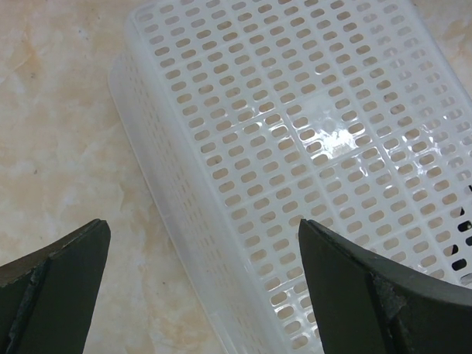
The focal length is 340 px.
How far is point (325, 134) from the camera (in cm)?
22.0
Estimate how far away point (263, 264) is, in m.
0.208
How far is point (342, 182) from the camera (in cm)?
21.5
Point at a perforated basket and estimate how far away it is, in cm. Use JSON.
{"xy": [298, 111], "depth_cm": 22.3}
